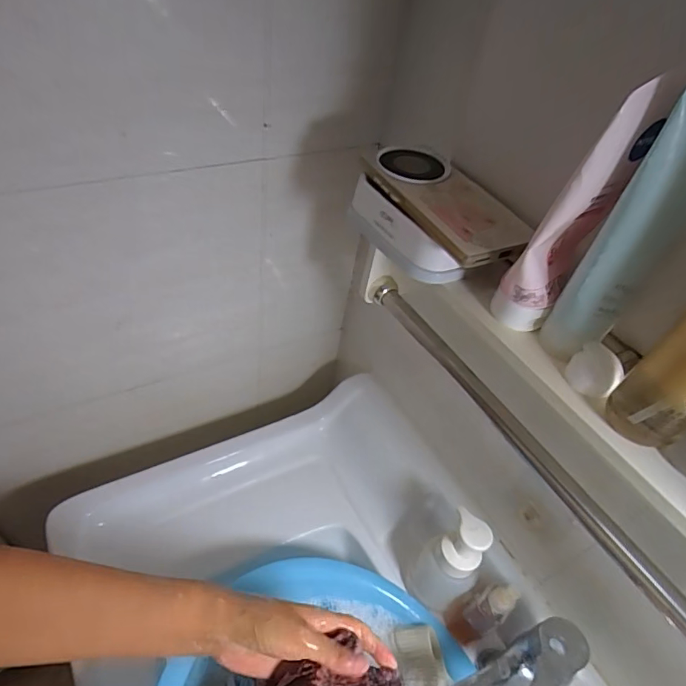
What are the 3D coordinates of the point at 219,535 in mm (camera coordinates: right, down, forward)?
(-166, 259, 607)

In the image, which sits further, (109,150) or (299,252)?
(299,252)

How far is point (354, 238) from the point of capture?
0.656m

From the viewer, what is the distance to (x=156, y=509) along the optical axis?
1.954 ft

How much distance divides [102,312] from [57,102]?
0.219 metres

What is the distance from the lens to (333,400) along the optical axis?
2.355 feet

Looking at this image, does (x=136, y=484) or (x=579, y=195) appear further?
(x=136, y=484)

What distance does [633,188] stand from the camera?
26.6cm

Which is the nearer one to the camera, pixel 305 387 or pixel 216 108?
pixel 216 108

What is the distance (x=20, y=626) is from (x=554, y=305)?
1.409 ft

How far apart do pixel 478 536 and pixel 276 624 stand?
23.4 centimetres

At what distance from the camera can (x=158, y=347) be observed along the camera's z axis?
61.2cm

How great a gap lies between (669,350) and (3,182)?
0.517 metres

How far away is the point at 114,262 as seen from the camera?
1.630 feet

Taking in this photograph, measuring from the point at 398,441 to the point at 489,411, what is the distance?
27.8 centimetres

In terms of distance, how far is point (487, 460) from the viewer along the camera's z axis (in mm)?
570

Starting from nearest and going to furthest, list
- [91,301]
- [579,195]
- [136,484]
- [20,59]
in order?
1. [579,195]
2. [20,59]
3. [91,301]
4. [136,484]

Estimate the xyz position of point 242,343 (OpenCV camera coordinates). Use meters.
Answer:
(-0.152, 0.002, 0.697)

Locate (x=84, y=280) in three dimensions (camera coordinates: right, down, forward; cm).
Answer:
(-28.0, -6.7, 49.0)

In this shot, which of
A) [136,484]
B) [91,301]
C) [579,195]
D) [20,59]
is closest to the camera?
[579,195]

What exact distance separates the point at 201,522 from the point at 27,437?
262 millimetres

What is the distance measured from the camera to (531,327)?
367mm

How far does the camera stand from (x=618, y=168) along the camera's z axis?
10.90 inches
